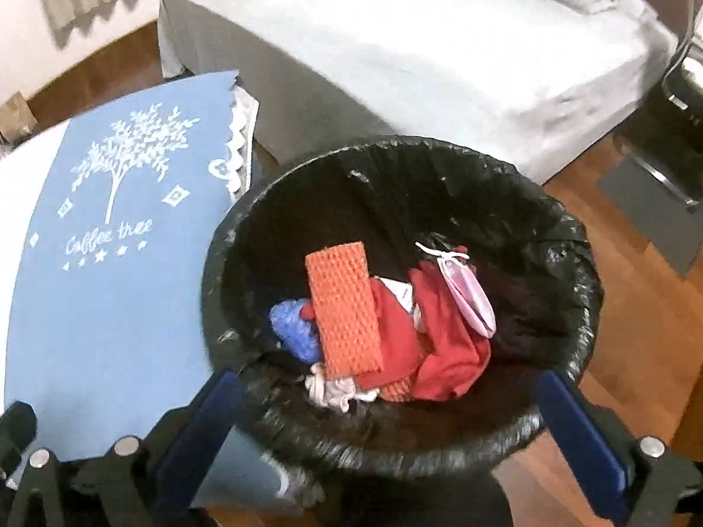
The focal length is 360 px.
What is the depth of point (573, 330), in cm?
26.8
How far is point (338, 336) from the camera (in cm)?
35.0
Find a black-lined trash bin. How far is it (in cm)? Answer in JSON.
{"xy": [386, 194], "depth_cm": 40.3}
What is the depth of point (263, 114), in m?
0.905
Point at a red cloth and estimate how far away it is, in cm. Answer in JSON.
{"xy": [458, 359], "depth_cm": 34.9}
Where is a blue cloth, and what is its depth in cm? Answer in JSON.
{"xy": [298, 335], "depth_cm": 37.5}
